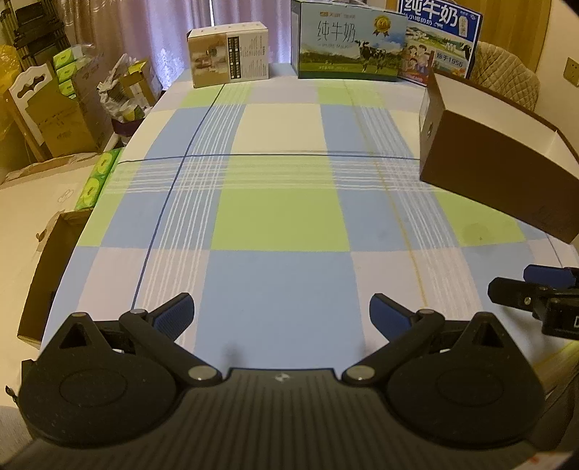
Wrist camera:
Which is at a greater distance from the camera, the spot at (243, 84) or the spot at (434, 246)?
A: the spot at (434, 246)
B: the spot at (243, 84)
Answer: B
Hey, which is nearer the camera, the spot at (321, 27) or the spot at (330, 214)?
A: the spot at (321, 27)
B: the spot at (330, 214)
Answer: B
Depth reading at the spot at (237, 236)?
A: 415 mm
B: 205 mm
C: 292 mm
D: 144 mm
Answer: C
Please verify whether the lens is less than 1000 mm from the spot at (289, 139).
A: No
B: Yes
Answer: B
Give the 3D distance separating the spot at (434, 246) and the spot at (243, 84).
A: 2174 mm
B: 528 mm
C: 1071 mm
Answer: B
Checking: how far is the spot at (289, 139) from the spot at (237, 236)?
A: 56 mm
B: 203 mm
C: 107 mm
D: 29 mm
Answer: B
From this vantage point, how far off is the spot at (108, 33)?
A: 1583 mm
B: 1028 mm
Answer: B
